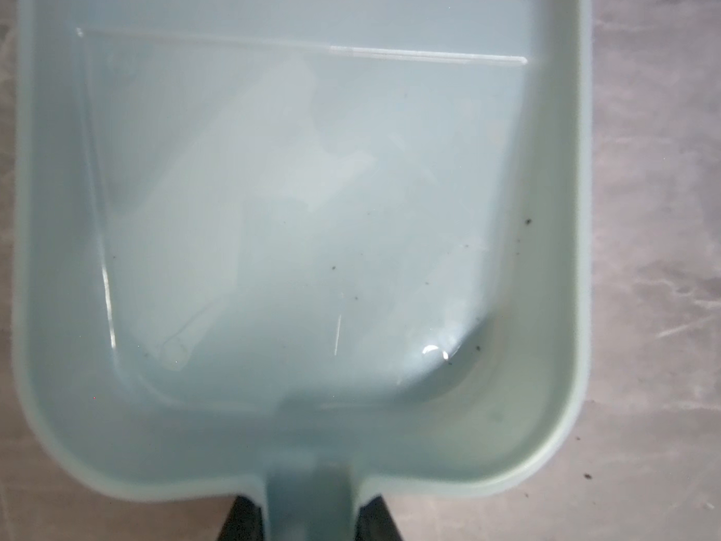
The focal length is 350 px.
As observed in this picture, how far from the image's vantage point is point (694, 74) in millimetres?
117

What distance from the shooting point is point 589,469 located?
118mm

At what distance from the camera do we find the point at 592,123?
110 mm

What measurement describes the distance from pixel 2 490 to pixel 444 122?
0.15 meters

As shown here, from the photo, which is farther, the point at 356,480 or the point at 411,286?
the point at 411,286

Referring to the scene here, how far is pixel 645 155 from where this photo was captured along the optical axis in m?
0.12

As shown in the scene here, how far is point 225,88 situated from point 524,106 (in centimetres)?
8.1

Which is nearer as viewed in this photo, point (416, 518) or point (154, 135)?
point (154, 135)

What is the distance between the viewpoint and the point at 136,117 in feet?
0.27

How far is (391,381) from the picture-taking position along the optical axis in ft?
0.33

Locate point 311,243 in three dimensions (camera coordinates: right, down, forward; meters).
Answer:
(-0.014, -0.007, 0.093)

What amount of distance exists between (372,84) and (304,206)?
3.5cm

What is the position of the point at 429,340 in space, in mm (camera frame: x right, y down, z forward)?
(18, 18, 101)

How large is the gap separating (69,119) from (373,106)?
0.08 meters

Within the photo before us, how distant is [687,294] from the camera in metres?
0.12

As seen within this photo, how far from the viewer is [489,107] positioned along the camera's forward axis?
102 mm

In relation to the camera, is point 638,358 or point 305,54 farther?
point 638,358

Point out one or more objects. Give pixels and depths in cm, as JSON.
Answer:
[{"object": "pale dustpan", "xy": [308, 213], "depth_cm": 9.2}]
